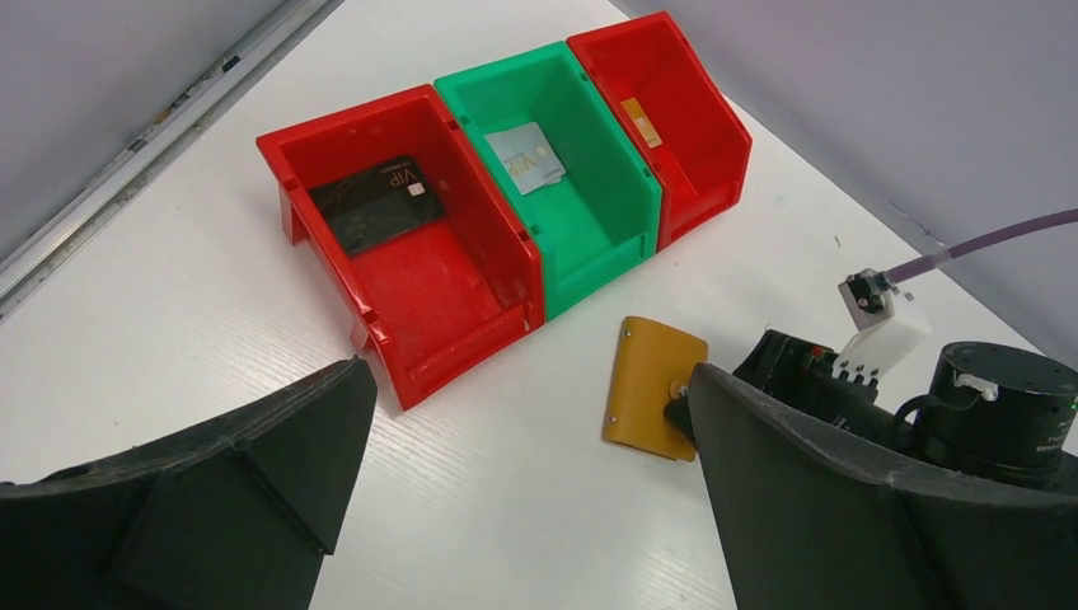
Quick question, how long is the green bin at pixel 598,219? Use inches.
7.2
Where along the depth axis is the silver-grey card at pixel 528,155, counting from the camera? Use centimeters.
46.9
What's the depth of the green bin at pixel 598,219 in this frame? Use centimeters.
47.9
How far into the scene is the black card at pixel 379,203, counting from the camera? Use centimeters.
40.2
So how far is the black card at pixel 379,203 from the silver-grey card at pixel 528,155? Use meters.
0.137
